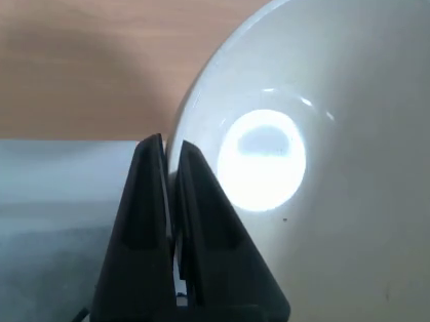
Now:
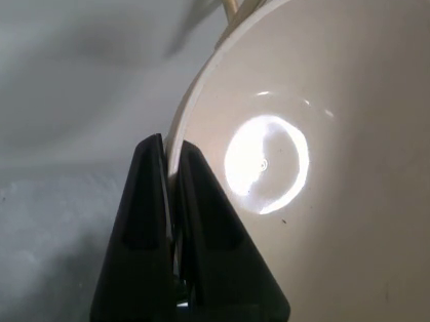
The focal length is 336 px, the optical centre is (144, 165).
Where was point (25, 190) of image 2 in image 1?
[15, 235]
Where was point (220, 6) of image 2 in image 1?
hidden
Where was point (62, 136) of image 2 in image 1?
[58, 214]
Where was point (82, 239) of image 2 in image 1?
[59, 279]
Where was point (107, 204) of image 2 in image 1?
[81, 251]
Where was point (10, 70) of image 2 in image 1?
[40, 195]
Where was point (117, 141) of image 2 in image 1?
[95, 216]
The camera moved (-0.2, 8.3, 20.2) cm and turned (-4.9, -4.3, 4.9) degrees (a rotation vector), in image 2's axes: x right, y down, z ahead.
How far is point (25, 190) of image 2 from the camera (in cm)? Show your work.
Same point in image 1: (15, 235)
Lens distortion: small
Corrected for the turn = (15, 235) rotated by (4.9, 4.3, -4.9) degrees = (50, 213)
Parallax in x = 50 − 25 = 25 px
Pixels from centre = 50 − 144 = -94 px
Depth = (focal length × move right − pixels from centre × move ahead) ÷ parallax = (336 × (-0.2) − (-94) × 20.2) ÷ 25 = (-67.2 − (-1898.8)) ÷ 25 = 1831.6 ÷ 25 = 73.3 cm
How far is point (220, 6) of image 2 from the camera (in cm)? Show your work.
Same point in image 1: hidden, so can't triangulate
Estimated depth ≈ 21.3 cm
